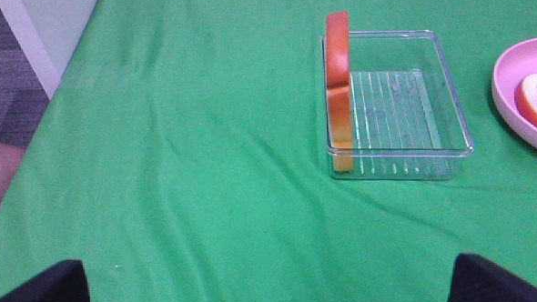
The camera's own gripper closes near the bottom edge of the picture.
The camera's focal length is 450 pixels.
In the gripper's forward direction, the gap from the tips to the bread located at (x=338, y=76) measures 11 inches.
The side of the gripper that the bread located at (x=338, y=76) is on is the right.
